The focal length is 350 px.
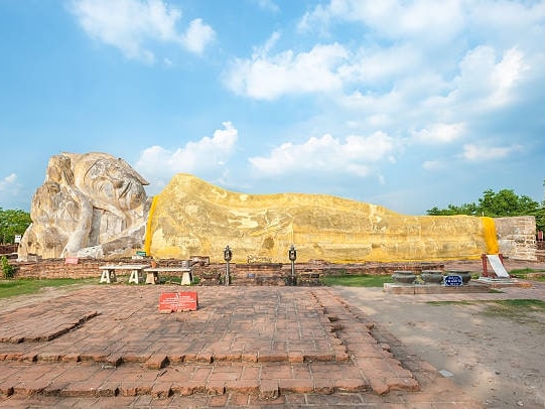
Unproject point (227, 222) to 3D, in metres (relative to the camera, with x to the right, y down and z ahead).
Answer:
(-1.49, 0.58, 11.58)

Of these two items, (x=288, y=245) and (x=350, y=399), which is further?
(x=288, y=245)

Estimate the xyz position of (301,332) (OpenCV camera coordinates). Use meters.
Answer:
(0.34, 1.48, 4.06)

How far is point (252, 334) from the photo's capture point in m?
3.99

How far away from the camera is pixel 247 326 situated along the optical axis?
4.35 meters

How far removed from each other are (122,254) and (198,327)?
9.49m

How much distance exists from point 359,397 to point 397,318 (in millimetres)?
2978

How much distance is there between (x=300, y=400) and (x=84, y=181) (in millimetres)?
14569

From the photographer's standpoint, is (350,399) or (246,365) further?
(246,365)

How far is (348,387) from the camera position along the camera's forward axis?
2.79m

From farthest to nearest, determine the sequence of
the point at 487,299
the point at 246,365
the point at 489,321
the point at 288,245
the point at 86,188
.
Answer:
the point at 86,188 → the point at 288,245 → the point at 487,299 → the point at 489,321 → the point at 246,365

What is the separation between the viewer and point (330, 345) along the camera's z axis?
3602mm

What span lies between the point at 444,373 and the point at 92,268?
32.9ft

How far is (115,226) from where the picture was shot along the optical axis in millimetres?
13988

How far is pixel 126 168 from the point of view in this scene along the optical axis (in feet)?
49.5

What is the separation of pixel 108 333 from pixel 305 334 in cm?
229

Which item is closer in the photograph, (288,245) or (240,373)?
(240,373)

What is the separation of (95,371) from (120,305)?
2757 millimetres

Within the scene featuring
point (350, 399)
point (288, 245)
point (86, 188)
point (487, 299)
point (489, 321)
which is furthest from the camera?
point (86, 188)

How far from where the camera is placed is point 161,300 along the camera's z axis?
5114mm

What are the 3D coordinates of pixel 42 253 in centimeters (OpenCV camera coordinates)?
(-914, 195, 1397)

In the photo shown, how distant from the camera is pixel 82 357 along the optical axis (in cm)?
337

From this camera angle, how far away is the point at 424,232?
1174 cm
